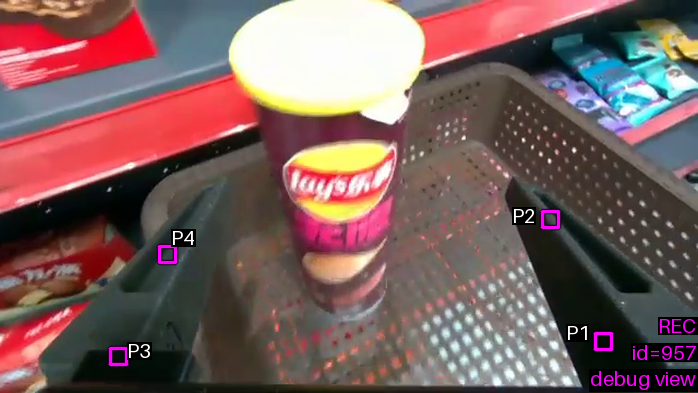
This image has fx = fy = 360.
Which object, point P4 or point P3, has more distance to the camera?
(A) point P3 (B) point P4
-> (B)
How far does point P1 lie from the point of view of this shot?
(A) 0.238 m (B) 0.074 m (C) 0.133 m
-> (B)
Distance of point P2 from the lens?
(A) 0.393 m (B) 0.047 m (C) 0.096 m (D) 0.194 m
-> (C)
